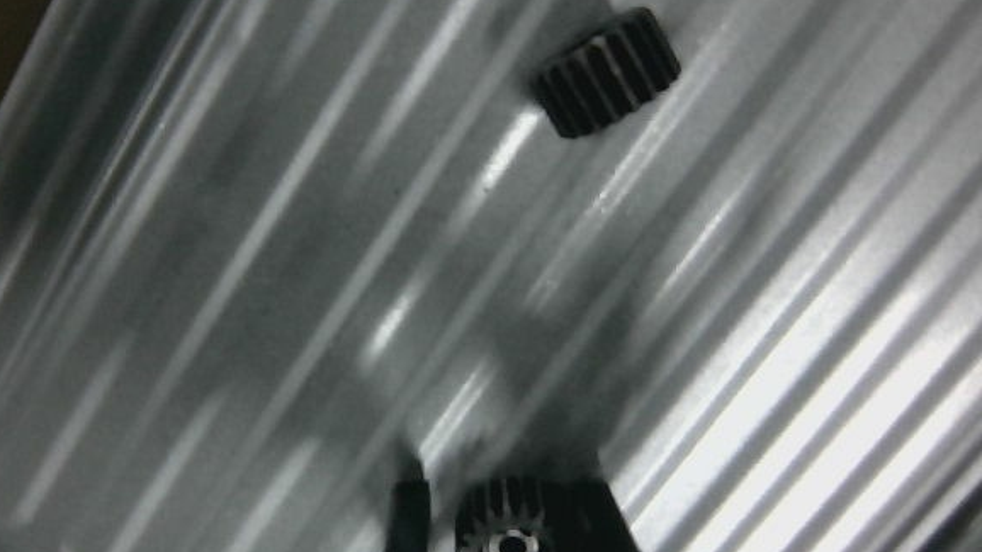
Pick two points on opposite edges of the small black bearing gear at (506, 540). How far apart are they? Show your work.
Real span ~ 2.0 cm
Edges: (456, 540), (568, 540)
Span in the image = 568 - 456 = 112 px
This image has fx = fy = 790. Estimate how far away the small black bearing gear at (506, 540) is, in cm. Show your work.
Depth = focal length * real span / span in the image = 790 * 2.0 / 112 = 14.1 cm
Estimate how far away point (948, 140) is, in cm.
13.5
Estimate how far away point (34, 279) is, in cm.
14.6
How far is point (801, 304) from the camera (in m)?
0.143
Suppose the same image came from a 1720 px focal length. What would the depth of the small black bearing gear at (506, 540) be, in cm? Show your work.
Depth = focal length * real span / span in the image = 1720 * 2.0 / 112 = 30.7 cm
